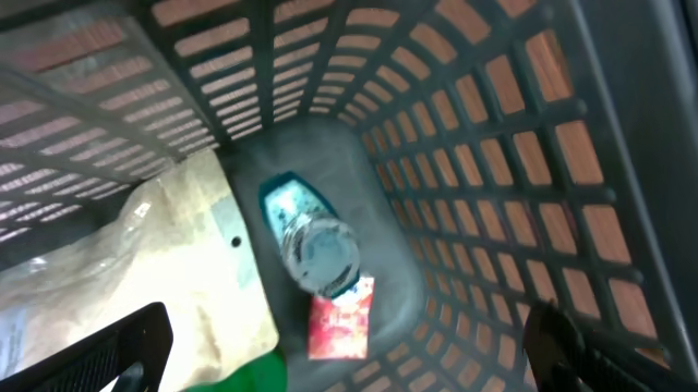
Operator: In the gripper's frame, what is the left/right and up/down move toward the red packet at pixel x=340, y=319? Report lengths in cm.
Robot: The gripper should go 0.7 cm left and 15.4 cm down.
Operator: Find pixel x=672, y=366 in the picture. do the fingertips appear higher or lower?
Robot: The fingertips are higher in the picture.
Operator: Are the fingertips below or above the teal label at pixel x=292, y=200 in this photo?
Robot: In the photo, the fingertips are below the teal label at pixel x=292, y=200.
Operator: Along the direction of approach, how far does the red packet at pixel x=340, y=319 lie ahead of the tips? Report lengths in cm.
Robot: 15.3 cm more.
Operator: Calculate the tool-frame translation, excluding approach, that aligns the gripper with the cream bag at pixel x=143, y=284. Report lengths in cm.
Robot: In the gripper's own frame, pointing the fingers straight at the cream bag at pixel x=143, y=284 calls for a shift of 13.3 cm left and 8.0 cm down.
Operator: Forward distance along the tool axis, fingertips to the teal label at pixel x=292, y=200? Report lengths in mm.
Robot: Looks like 98 mm.
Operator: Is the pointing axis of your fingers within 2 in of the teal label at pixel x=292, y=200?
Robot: yes
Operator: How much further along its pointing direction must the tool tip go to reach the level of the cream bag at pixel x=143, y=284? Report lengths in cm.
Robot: It's 10.8 cm.
